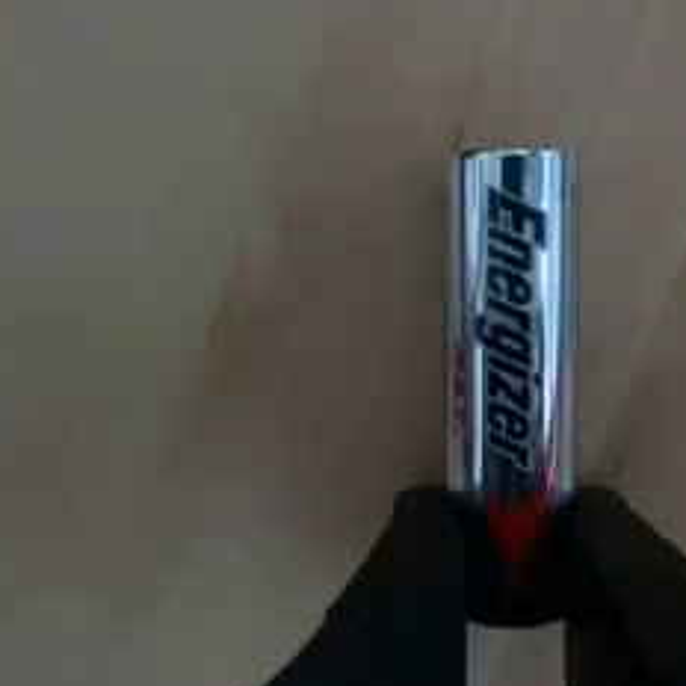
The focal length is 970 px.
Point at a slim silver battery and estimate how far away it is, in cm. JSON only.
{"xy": [515, 291], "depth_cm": 8.7}
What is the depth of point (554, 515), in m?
0.095
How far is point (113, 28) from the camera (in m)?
0.093
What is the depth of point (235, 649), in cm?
10.6
